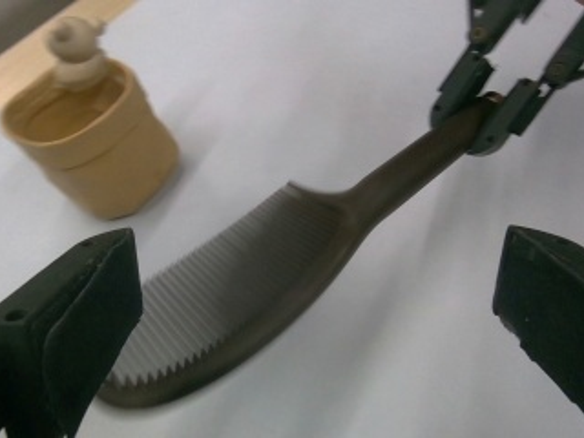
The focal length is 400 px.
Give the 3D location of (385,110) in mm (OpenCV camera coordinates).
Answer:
(73, -85, 314)

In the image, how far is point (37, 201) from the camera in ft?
0.897

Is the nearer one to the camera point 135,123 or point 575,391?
point 575,391

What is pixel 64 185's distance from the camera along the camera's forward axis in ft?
0.749

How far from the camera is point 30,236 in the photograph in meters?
0.258

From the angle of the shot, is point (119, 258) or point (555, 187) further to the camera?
point (555, 187)

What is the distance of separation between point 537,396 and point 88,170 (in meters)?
0.265

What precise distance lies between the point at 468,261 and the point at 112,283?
217 millimetres

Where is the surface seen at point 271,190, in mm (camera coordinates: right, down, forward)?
(-15, -20, 274)

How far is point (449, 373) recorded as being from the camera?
0.208 m

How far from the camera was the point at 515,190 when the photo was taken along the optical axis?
0.269m

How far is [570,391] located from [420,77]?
0.304 meters

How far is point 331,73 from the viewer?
33.9 centimetres

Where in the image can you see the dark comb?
(256, 274)

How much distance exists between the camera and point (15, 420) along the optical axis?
6.0 cm

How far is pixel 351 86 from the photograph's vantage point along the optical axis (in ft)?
1.082

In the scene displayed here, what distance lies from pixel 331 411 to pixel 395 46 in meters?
0.306
